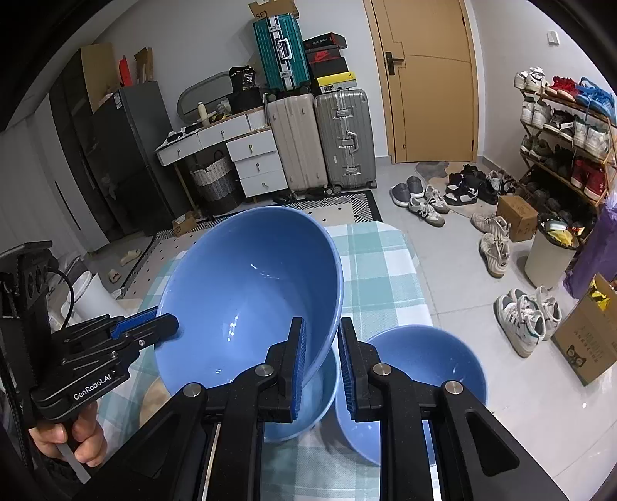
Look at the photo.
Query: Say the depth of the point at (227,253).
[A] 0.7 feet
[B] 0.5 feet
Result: A
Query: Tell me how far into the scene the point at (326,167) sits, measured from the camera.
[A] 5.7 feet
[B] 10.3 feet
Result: A
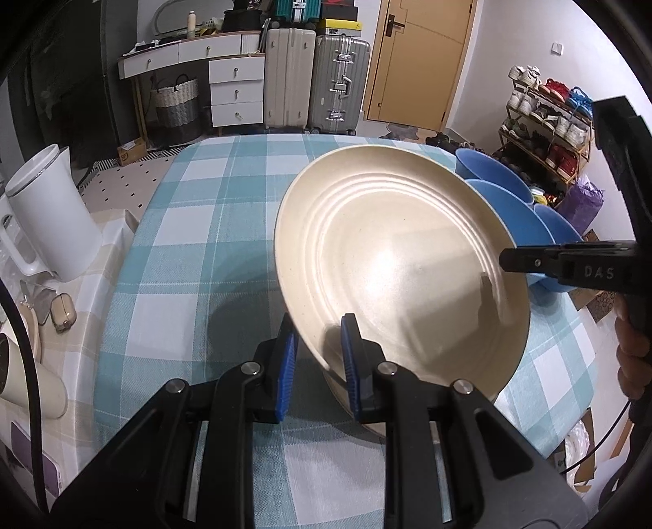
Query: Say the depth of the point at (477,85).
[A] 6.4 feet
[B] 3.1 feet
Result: A
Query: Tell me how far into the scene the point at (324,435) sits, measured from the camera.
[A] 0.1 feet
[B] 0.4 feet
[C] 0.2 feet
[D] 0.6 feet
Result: D
